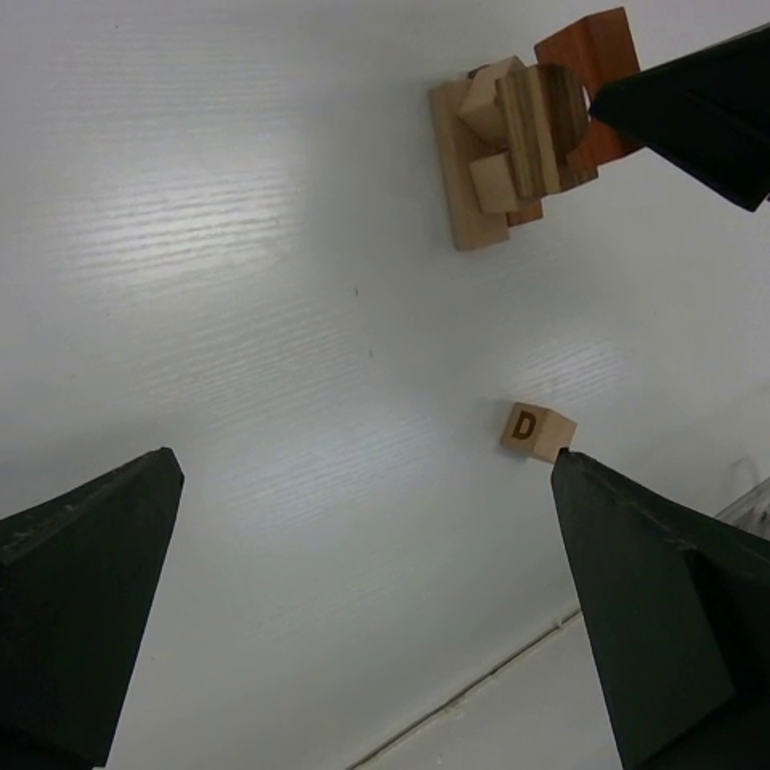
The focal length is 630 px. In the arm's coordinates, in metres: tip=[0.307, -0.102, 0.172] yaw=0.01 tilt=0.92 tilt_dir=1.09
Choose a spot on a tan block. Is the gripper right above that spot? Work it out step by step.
Tan block: at (539, 432)
Where the gripper would land: (184, 397)
Error right in the image ≈ 0.207 m
Error up in the image ≈ -0.033 m
Image right, in the arm's axes = (cos(yaw), sin(yaw)) = (cos(0.01), sin(0.01)) = (1.000, 0.010)
Image up, in the arm's axes = (-sin(yaw), cos(yaw)) = (-0.010, 1.000)
Move = error right * image right + error up * image up = 0.207 * (1.000, 0.010) + (-0.033) * (-0.010, 1.000) = (0.207, -0.031) m
Target = tip + move = (0.307, -0.102) + (0.207, -0.031) = (0.514, -0.133) m
Distance to move = sqrt(0.207^2 + (-0.031)^2) = 0.209 m
Lined up (within 0.02 m)? 0.209 >= 0.02, so no
